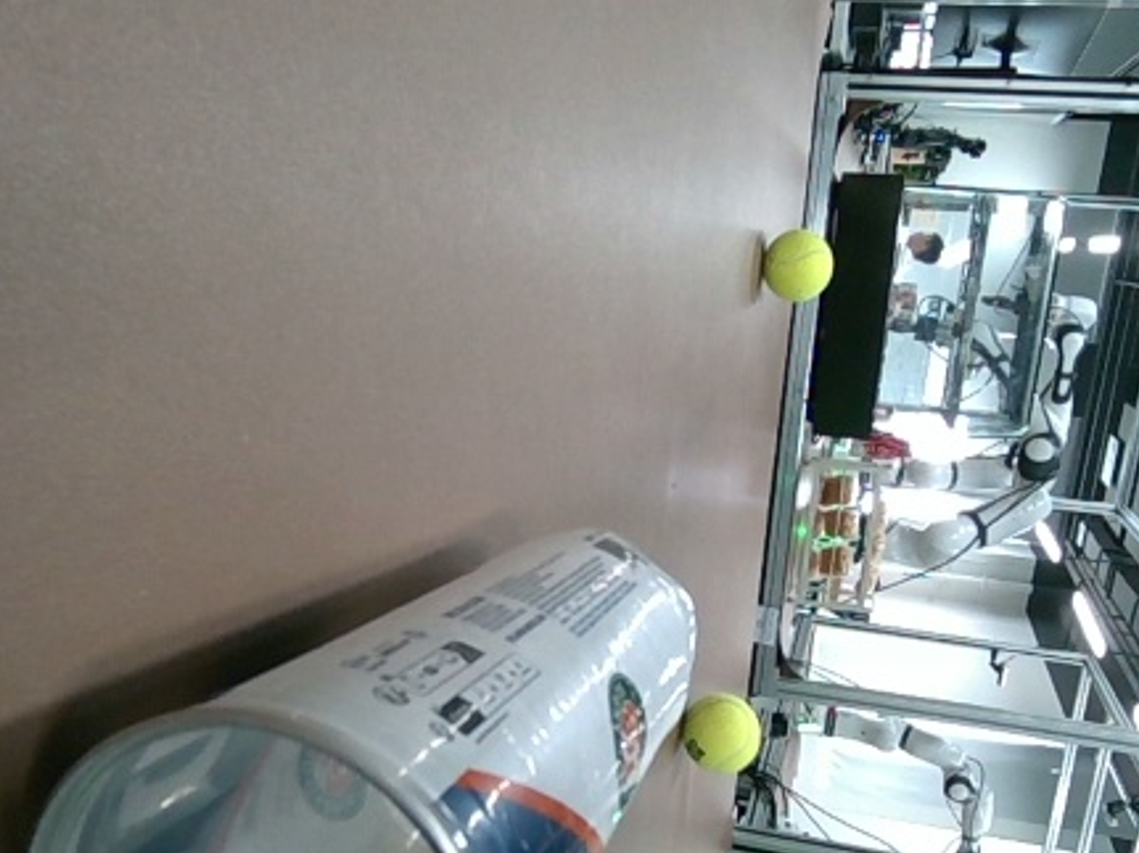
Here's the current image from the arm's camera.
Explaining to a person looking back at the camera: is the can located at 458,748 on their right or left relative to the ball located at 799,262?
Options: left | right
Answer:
right
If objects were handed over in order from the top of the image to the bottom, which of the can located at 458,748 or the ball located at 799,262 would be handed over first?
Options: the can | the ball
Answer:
the ball
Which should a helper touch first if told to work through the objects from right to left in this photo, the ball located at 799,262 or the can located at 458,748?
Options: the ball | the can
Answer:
the ball
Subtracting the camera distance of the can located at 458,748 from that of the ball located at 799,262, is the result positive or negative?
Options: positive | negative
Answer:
positive
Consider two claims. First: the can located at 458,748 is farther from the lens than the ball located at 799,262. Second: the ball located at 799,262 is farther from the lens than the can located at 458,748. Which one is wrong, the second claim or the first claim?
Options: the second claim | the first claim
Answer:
the first claim
